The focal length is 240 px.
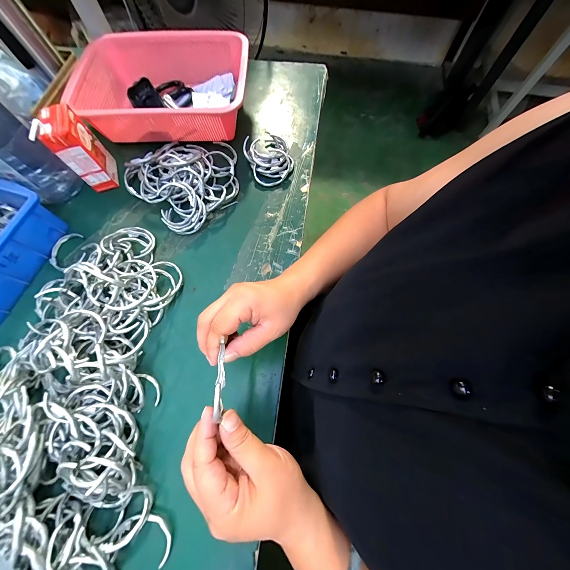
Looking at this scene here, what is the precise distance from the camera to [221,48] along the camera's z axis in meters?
0.46

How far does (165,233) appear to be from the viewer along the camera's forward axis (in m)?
0.40

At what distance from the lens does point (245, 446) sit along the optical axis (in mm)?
189

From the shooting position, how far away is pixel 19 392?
0.28 meters

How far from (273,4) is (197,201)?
5.940 ft

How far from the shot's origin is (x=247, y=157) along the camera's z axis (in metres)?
0.43

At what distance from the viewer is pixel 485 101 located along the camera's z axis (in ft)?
4.47

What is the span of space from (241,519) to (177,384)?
188 mm

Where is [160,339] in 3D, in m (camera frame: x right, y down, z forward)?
(-0.173, 0.076, 0.339)

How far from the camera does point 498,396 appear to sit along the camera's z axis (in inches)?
5.30

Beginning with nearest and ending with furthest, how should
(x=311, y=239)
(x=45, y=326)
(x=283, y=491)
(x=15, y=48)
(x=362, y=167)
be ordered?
(x=283, y=491)
(x=45, y=326)
(x=15, y=48)
(x=311, y=239)
(x=362, y=167)

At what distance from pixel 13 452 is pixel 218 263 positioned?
30.1 centimetres

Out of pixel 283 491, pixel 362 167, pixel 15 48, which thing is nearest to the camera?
pixel 283 491

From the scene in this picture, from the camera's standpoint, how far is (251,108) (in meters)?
0.50

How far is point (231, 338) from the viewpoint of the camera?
9.22 inches

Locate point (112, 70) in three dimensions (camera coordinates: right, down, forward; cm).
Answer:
(-33.2, -41.4, 47.2)

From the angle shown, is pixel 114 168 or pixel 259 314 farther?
pixel 114 168

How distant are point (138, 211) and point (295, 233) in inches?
10.79

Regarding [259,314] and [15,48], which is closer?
[259,314]

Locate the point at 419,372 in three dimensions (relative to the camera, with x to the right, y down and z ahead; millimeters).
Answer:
(88, 58, 161)

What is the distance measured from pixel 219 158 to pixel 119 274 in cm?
26.0

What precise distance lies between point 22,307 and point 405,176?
1752 mm

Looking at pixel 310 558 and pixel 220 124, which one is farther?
pixel 220 124
